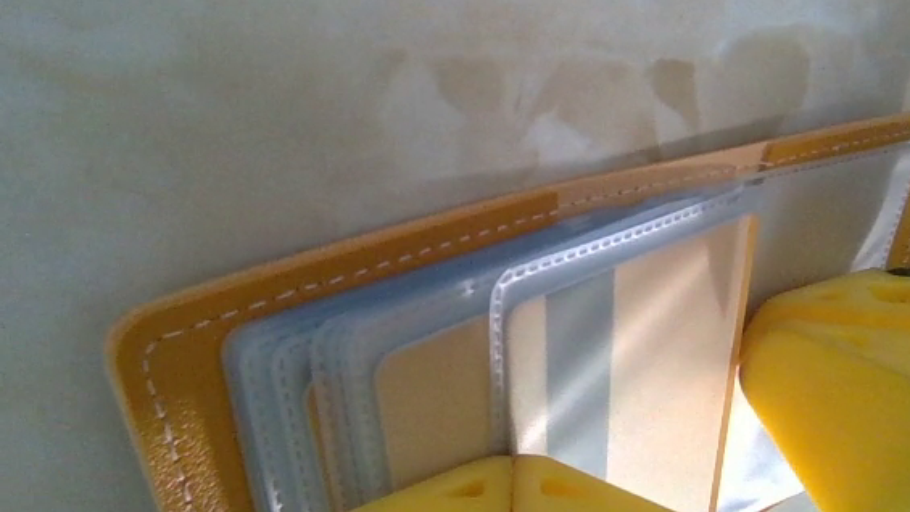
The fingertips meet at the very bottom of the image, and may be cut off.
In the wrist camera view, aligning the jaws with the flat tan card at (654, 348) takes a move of 24 mm right and 13 mm up.
